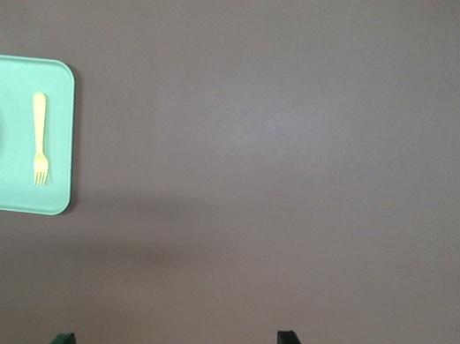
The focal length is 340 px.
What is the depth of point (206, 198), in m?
0.609
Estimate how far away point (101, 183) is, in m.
0.612
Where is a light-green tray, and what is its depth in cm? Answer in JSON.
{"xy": [2, 83], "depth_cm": 58.7}
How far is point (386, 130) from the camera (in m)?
0.577
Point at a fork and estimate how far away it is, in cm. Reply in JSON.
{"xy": [40, 100], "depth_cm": 58.7}
